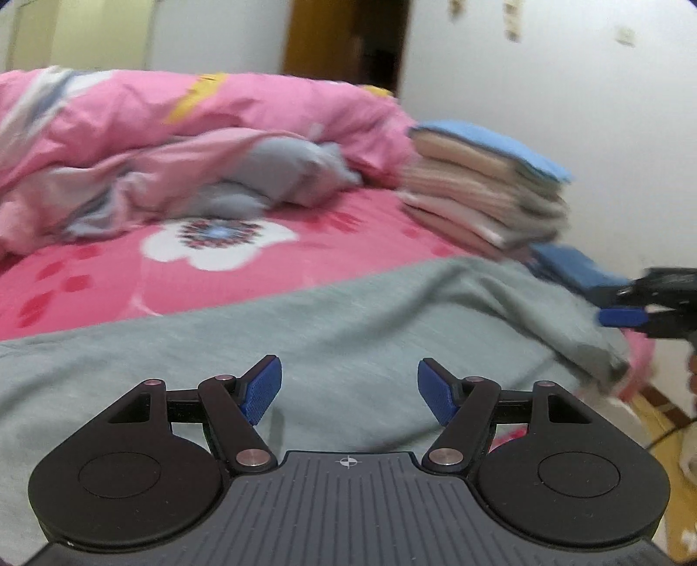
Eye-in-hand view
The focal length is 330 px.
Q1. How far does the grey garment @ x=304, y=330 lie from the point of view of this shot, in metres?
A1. 0.276 m

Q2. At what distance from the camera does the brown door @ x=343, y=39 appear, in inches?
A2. 87.2 in

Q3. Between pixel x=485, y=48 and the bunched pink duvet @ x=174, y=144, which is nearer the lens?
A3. The bunched pink duvet @ x=174, y=144

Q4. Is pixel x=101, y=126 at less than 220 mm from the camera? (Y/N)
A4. N

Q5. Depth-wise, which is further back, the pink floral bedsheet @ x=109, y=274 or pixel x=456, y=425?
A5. The pink floral bedsheet @ x=109, y=274

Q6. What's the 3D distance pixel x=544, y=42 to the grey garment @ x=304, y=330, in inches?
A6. 67.5 in

